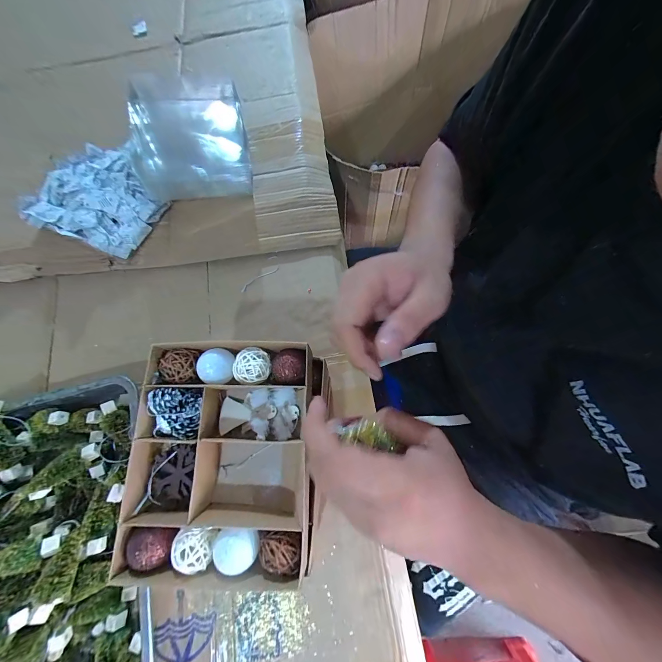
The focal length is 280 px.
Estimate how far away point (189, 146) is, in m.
0.468
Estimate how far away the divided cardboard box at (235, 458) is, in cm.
27.9
